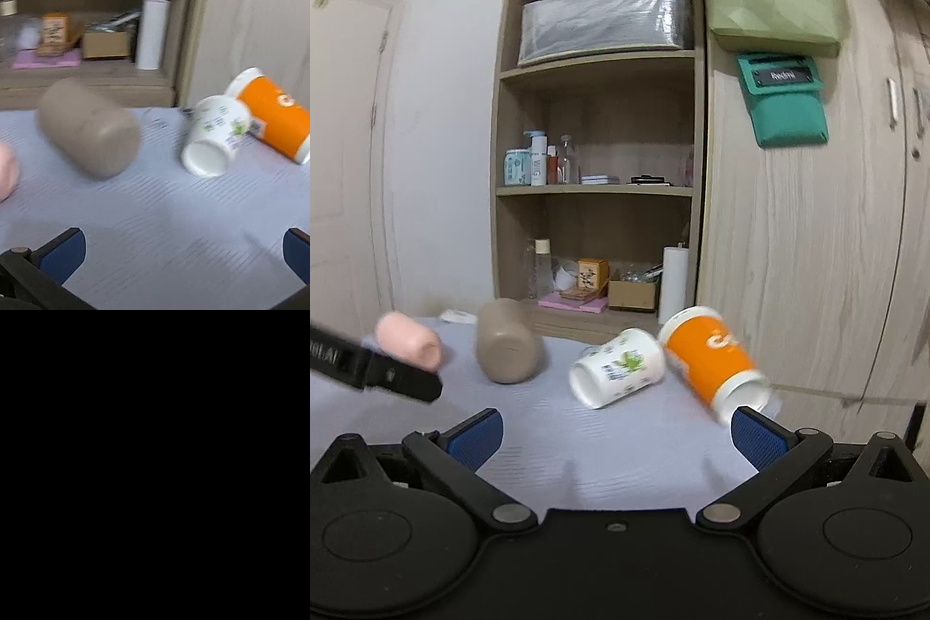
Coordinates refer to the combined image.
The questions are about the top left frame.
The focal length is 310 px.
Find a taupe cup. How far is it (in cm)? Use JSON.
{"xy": [90, 129], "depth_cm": 27.4}
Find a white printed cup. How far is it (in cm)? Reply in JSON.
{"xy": [215, 141], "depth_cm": 31.1}
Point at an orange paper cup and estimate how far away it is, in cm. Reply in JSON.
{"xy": [281, 114], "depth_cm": 37.5}
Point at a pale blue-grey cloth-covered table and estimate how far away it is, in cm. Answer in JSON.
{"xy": [136, 235], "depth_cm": 26.5}
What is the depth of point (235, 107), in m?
0.349
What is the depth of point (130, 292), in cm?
22.0
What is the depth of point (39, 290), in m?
0.069
